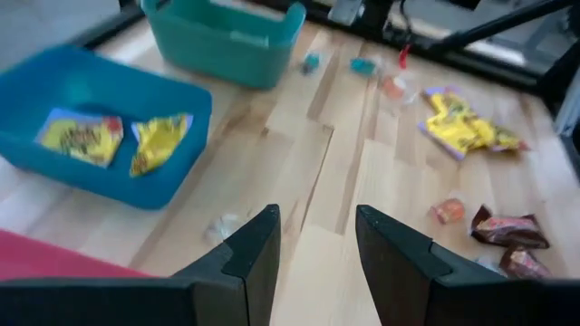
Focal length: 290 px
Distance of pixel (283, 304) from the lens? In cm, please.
25.0

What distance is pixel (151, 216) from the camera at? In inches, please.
11.0

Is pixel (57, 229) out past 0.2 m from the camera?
Yes

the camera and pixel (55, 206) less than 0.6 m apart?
Yes

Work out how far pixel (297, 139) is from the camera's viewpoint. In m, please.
0.377

